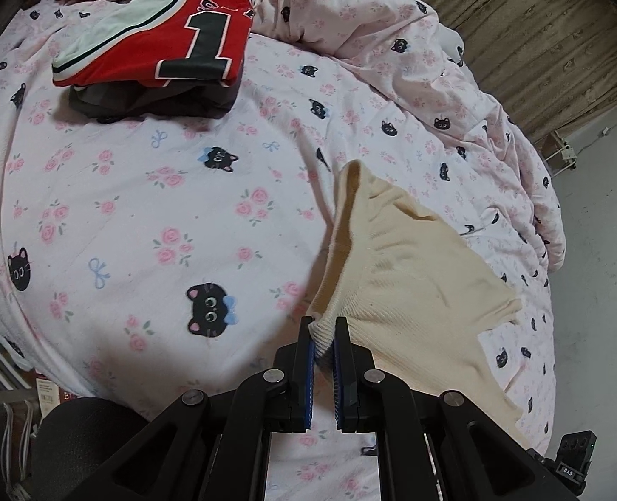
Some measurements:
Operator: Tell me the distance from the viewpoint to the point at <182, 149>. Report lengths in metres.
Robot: Depth: 0.184 m.
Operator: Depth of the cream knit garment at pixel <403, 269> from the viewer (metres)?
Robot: About 0.238 m.
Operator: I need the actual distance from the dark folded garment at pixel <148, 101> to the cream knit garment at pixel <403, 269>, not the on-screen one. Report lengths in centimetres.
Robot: Best guess: 28.4 cm.
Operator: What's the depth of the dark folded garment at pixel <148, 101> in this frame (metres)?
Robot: Around 0.170 m.
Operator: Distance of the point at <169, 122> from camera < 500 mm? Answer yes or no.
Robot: Yes.
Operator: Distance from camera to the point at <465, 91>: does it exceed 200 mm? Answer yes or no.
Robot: Yes.
